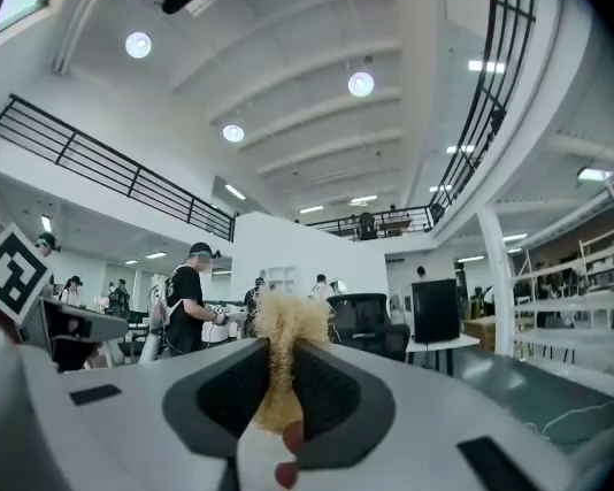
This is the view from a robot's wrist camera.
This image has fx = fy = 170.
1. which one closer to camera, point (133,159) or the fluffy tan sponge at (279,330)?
the fluffy tan sponge at (279,330)
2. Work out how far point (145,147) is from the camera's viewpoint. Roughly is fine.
roughly 255 cm
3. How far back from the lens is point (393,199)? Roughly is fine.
roughly 605 cm
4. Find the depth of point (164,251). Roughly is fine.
roughly 357 cm
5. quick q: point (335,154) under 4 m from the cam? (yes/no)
no
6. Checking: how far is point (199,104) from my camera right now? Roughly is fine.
roughly 352 cm
